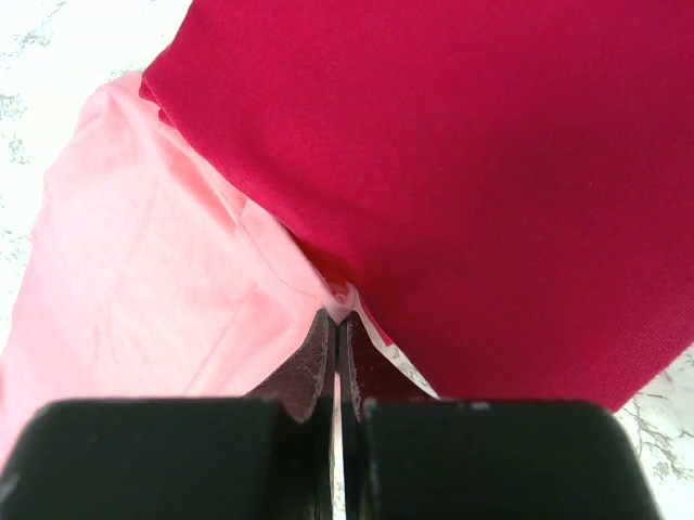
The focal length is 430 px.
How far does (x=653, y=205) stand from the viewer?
0.11 m

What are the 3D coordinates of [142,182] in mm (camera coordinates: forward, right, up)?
(280, -134, 52)

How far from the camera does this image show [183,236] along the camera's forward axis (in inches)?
10.30

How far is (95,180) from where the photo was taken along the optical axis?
310 mm

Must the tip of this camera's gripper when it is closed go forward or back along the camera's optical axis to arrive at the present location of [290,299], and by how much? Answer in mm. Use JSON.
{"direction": "forward", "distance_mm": 53}

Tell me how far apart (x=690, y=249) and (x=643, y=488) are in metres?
0.10

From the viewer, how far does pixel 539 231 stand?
0.12 meters

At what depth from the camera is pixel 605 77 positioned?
112 mm

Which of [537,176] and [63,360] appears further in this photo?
[63,360]

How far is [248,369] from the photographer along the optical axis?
9.55 inches

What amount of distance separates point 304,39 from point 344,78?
0.02m

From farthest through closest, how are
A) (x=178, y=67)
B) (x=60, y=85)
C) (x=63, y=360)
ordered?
(x=63, y=360) > (x=60, y=85) > (x=178, y=67)

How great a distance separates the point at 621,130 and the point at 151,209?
0.854ft

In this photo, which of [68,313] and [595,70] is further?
[68,313]

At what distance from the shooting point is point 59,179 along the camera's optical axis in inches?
13.22

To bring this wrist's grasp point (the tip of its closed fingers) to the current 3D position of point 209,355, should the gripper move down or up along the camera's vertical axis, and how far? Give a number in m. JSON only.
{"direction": "down", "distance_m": 0.038}

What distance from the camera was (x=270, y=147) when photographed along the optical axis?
151mm

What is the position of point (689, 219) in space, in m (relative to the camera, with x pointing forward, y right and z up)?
(0.107, 0.087, 0.011)

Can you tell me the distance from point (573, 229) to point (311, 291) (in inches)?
3.63

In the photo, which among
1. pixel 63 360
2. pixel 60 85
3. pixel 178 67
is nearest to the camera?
pixel 178 67

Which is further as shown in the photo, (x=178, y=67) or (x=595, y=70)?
(x=178, y=67)

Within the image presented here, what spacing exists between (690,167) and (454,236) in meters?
0.06

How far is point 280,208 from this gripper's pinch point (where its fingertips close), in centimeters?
4.5

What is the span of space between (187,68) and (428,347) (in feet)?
0.46

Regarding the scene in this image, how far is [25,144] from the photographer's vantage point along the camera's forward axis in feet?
1.24

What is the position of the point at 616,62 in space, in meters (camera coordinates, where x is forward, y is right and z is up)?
(0.111, 0.072, 0.053)

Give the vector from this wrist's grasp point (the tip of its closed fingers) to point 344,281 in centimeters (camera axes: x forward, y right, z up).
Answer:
(-0.1, 0.2, 1.4)
